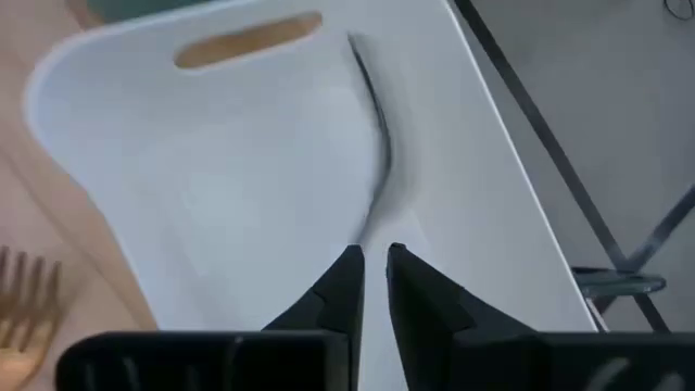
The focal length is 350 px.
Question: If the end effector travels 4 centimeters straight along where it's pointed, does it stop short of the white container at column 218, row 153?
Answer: Yes

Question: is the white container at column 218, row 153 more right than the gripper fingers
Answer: No

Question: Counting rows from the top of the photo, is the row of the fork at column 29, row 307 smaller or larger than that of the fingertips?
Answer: Larger

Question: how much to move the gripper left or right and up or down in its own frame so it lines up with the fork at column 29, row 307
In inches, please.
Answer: Left 5.6 inches; down 1.5 inches

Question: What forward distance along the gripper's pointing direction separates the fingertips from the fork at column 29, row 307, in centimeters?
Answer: About 2.4 centimeters

